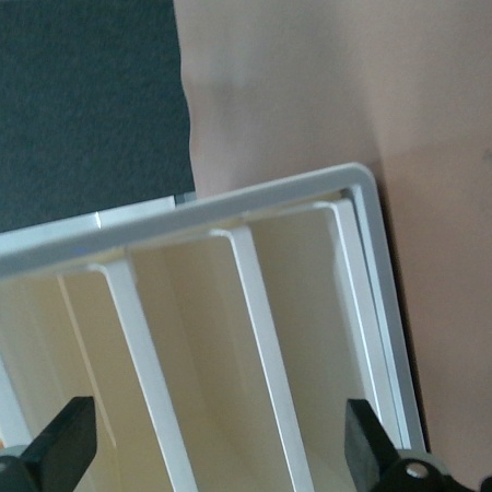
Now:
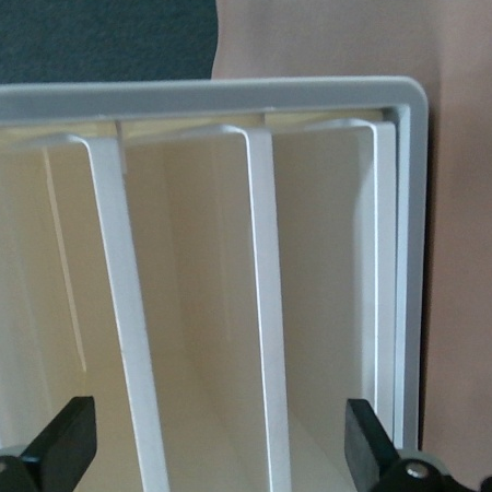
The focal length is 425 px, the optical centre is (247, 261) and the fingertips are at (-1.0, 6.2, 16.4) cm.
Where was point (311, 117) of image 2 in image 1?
[280, 207]
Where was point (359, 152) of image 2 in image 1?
[326, 223]
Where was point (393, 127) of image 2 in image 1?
[349, 202]
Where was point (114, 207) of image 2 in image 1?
[131, 310]
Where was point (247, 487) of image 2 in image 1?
out of view
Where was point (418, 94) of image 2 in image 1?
[364, 174]
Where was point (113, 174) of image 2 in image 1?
[127, 287]
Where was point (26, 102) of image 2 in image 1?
[53, 251]
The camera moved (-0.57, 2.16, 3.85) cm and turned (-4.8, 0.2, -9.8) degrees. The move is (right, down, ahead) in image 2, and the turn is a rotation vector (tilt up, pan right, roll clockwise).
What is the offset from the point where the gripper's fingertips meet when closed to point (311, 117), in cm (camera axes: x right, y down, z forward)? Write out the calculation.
Match in image 1: (280, 207)
Lens distortion: small
Without the rotation = (280, 207) rotated by (4.8, -0.2, 9.8) degrees = (291, 177)
Parallax in y = 177 - 117 = 60 px
Pixels from centre = 177 - 261 = -84 px
Depth = (focal length * move down - pixels from centre * move ahead) / parallax = (425 * 2.16 - (-84) * 3.85) / 60 = (918 - (-323.4)) / 60 = 1241.4 / 60 = 20.7 cm
Right of the camera = (x - centre x) * depth / focal length = (311 - 247) * 20.7 / 425 = 3.1 cm
Down from the camera = (y - centre y) * depth / focal length = (117 - 261) * 20.7 / 425 = -7.0 cm
Offset = (right, down, depth) - fingertips = (3.1, -7.0, 20.7) - (-1.0, 6.2, 16.4) = (4.1, -13.2, 4.3) cm
Between the fingers? no
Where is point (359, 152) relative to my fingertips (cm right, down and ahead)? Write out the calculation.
Match in image 1: (326, 223)
Lens distortion: small
Without the rotation = (326, 223) rotated by (4.8, -0.2, 9.8) degrees = (334, 201)
Parallax in y = 201 - 152 = 49 px
Pixels from centre = 201 - 261 = -60 px
Depth = (focal length * move down - pixels from centre * move ahead) / parallax = (425 * 2.16 - (-60) * 3.85) / 49 = (918 - (-231)) / 49 = 1149 / 49 = 23.4 cm
Right of the camera = (x - centre x) * depth / focal length = (359 - 247) * 23.4 / 425 = 6.2 cm
Down from the camera = (y - centre y) * depth / focal length = (152 - 261) * 23.4 / 425 = -6.0 cm
Offset = (right, down, depth) - fingertips = (6.2, -6.0, 23.4) - (-1.0, 6.2, 16.4) = (7.2, -12.2, 7.0) cm
Between the fingers? no
